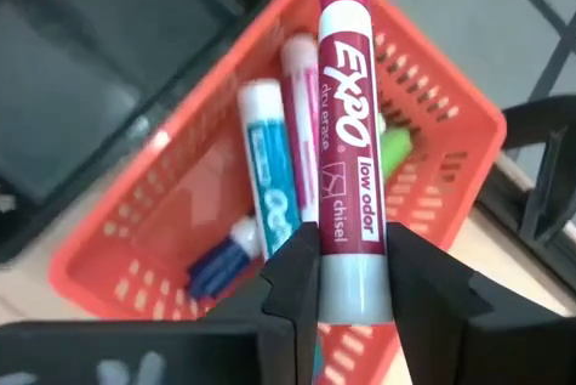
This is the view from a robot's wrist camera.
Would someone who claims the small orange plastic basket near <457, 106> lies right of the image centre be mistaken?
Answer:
no
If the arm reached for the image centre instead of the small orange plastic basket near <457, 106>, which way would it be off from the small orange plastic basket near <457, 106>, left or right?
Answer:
left
